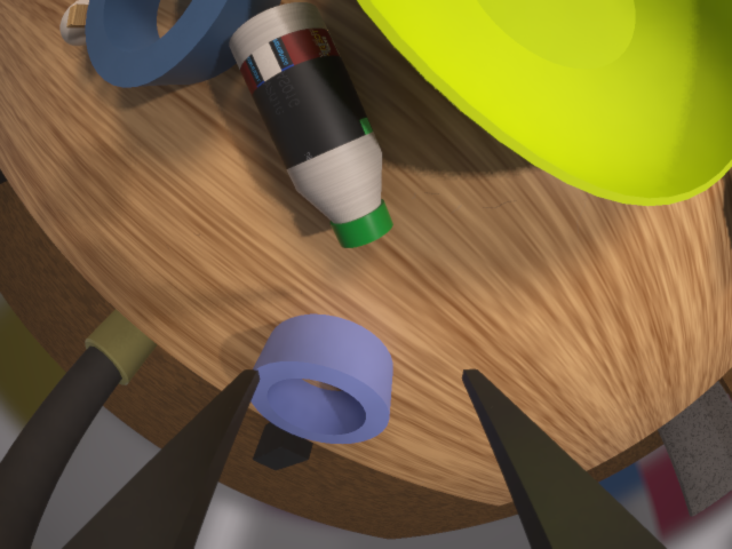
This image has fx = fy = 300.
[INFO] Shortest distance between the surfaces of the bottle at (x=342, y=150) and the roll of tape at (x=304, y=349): 0.072 metres
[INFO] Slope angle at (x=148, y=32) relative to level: 90°
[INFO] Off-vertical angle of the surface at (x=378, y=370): 0°
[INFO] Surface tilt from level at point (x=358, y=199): 34°
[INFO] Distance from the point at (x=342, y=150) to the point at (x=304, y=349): 0.126 metres
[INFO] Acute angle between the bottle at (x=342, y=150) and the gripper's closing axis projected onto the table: 67°
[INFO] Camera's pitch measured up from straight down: 32°
